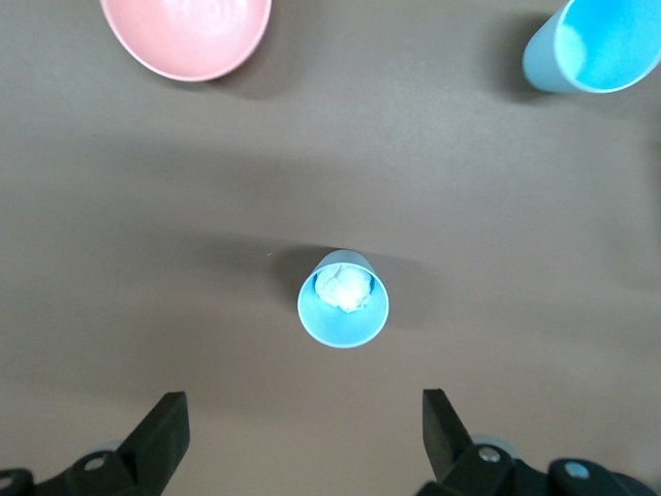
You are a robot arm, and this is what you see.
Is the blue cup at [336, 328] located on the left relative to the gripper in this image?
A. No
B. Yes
A. No

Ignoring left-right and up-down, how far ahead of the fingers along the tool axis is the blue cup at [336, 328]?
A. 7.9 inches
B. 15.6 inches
A. 7.9 inches

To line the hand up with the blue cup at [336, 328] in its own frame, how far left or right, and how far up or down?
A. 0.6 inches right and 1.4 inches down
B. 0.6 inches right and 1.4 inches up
A. 0.6 inches right and 1.4 inches down

